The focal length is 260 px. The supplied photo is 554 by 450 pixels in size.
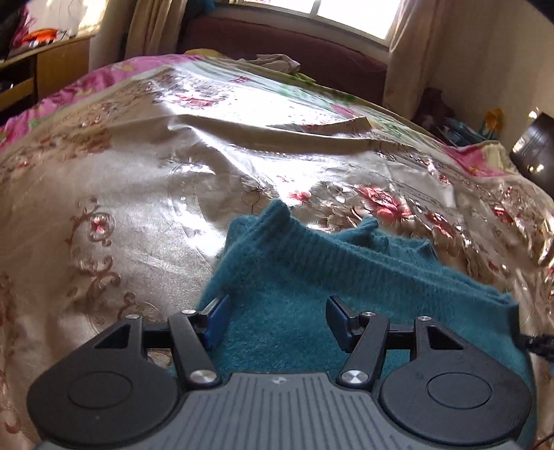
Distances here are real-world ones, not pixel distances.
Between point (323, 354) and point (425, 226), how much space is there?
315mm

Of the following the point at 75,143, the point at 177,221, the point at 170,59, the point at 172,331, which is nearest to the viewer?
the point at 172,331

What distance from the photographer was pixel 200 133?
1.125 feet

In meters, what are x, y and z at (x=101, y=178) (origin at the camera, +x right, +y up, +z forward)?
(-0.198, 0.070, 0.234)

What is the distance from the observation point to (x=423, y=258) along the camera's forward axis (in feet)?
0.998

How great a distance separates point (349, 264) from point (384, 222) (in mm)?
167

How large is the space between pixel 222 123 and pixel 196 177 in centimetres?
14.5

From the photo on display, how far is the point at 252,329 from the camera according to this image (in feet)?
0.520

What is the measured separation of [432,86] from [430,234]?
1.843 meters

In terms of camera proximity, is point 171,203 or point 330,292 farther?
point 171,203

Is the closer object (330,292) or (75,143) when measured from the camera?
(330,292)

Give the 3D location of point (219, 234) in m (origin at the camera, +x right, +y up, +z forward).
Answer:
(-0.058, 0.007, 0.250)

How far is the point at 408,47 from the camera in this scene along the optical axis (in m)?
1.280

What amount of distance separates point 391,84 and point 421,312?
1897mm

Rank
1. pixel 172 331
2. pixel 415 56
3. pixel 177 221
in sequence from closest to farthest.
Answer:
pixel 172 331
pixel 177 221
pixel 415 56

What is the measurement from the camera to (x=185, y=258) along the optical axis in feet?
0.703

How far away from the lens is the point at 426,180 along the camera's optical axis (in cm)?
54.5

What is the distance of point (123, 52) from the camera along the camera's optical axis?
53.30 inches

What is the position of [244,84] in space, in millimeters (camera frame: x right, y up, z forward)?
(-109, 489, 700)

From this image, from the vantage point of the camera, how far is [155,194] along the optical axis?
0.246 m

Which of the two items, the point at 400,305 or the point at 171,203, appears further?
the point at 171,203

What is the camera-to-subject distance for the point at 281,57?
132.7cm

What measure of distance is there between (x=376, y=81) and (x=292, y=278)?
193.8 cm
